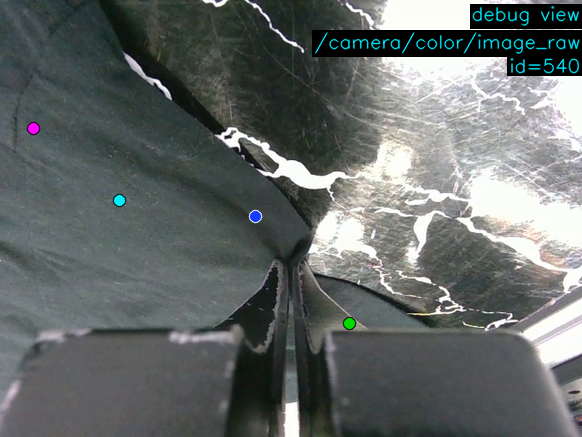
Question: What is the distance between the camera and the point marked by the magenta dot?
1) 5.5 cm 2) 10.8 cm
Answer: 2

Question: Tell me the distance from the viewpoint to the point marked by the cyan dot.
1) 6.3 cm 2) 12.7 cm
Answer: 2

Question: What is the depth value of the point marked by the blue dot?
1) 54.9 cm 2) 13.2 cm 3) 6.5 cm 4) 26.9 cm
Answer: 2

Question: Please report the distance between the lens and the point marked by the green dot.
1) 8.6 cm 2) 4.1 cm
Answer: 1

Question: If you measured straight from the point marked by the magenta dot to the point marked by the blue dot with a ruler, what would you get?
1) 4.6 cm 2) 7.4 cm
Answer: 2

